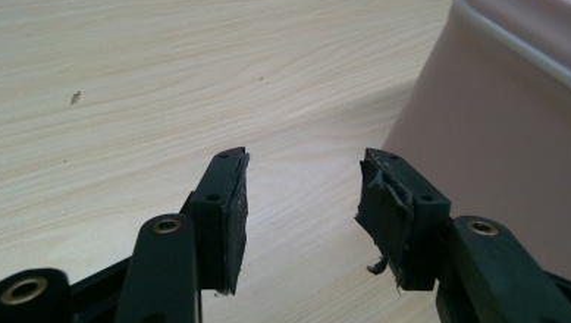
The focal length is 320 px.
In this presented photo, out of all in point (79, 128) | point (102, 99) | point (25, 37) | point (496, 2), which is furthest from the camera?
point (25, 37)

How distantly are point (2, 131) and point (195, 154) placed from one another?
140 millimetres

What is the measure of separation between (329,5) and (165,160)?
0.294 m

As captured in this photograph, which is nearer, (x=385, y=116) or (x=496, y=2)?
(x=496, y=2)

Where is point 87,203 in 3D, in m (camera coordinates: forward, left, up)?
(0.197, 0.126, -0.027)

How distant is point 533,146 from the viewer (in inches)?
5.30

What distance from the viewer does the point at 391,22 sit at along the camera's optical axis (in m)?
0.387

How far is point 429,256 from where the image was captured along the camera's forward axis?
78mm

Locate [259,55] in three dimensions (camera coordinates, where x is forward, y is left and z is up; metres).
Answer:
(0.314, 0.026, 0.106)

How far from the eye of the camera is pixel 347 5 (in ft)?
1.312

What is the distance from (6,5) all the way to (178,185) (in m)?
0.298

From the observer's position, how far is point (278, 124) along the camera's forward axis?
0.854ft

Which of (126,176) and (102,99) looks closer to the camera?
(126,176)

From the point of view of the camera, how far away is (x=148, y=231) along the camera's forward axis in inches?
2.73

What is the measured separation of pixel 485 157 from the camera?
0.154 m

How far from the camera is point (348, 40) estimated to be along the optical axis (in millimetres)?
349

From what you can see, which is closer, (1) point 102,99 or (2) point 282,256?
(2) point 282,256

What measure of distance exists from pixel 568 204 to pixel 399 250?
4.03 inches

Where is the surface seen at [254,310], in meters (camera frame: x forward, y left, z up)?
(0.172, 0.017, -0.081)

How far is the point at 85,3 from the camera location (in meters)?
0.335

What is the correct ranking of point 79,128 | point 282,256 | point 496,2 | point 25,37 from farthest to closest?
point 25,37 → point 79,128 → point 282,256 → point 496,2

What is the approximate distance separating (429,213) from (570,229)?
0.107 meters

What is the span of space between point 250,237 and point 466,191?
0.409 feet
